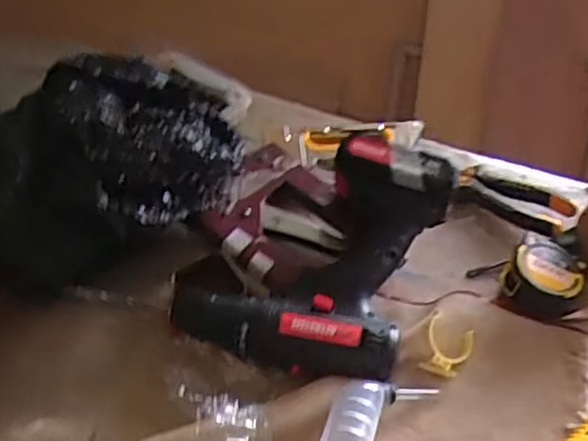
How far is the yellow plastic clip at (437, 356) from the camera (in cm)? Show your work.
Opposite edges: (441, 312), (420, 368)
Actual span ≈ 4.9 cm
Span in pixels = sqrt((441 - 420)^2 + (368 - 312)^2) = 60 px
Focal length ≈ 660 px
Distance = focal length * actual span / span in pixels = 660 * 4.9 / 60 = 53.9 cm
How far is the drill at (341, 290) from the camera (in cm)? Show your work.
Opposite edges: (367, 132), (286, 372)
Actual span ≈ 21.1 cm
Span in pixels = sqrt((367 - 286)^2 + (372 - 132)^2) = 253 px
Distance = focal length * actual span / span in pixels = 660 * 21.1 / 253 = 55.0 cm
